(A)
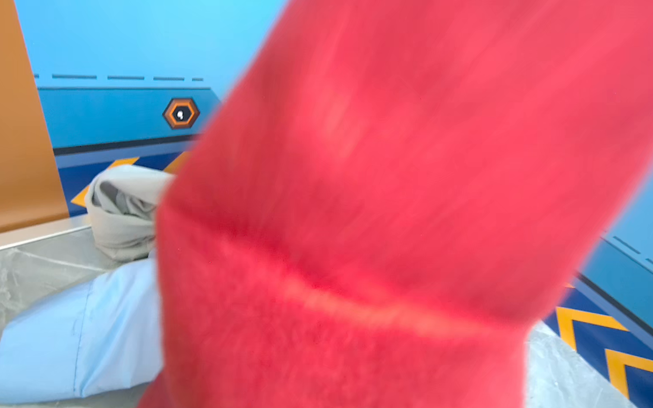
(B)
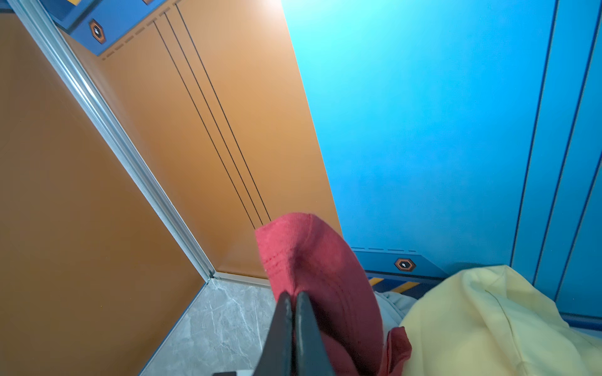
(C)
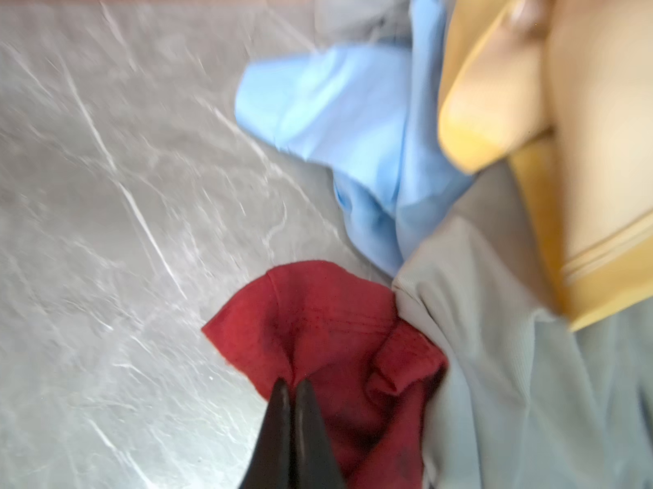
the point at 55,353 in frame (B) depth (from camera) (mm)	519
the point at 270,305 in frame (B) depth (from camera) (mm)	661
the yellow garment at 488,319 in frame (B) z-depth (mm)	288
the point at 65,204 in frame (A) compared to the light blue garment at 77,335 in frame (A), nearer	light blue garment at 77,335 in frame (A)
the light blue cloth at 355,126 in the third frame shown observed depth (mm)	201
